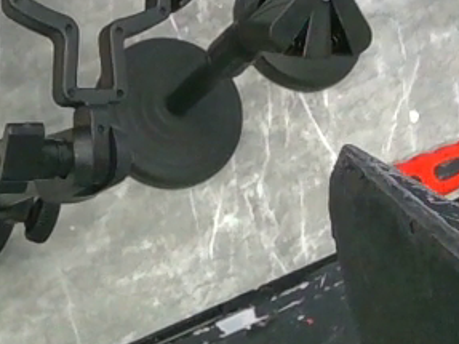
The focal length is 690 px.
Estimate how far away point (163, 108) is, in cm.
48.8
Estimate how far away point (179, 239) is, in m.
0.474
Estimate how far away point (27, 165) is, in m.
0.175
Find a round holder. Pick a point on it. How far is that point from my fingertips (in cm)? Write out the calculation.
Where the fingertips would meet: at (126, 153), depth ≈ 14.9 cm
Round holder: at (183, 146), depth ≈ 48.4 cm
Ahead = object depth − fingertip depth = 48.4 − 14.9 = 33.5 cm
Right of the fingertips ≈ 2.6 cm
Down from the fingertips ≈ 3.5 cm
Straight-line distance = √(ahead² + right² + down²) = √(33.5² + 2.6² + 3.5²) = 33.8 cm
